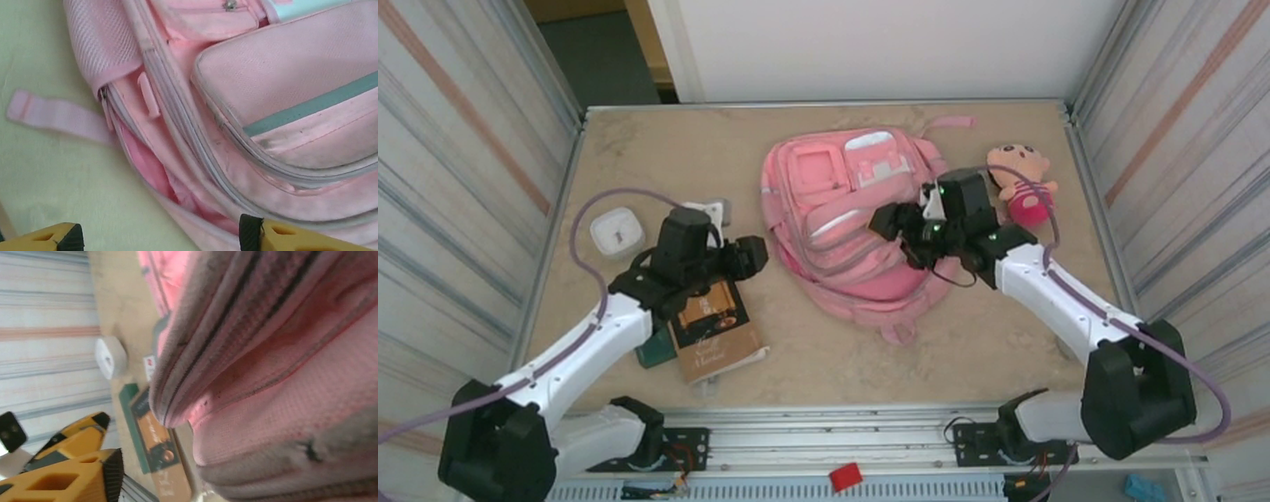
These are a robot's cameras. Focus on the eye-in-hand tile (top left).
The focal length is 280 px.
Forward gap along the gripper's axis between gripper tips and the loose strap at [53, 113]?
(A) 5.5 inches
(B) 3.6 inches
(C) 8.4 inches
(A)
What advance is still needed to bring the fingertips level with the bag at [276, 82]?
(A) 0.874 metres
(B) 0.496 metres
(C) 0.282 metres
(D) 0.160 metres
(D)
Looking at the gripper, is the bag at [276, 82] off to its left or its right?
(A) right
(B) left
(A)
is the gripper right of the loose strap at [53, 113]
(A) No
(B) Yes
(B)
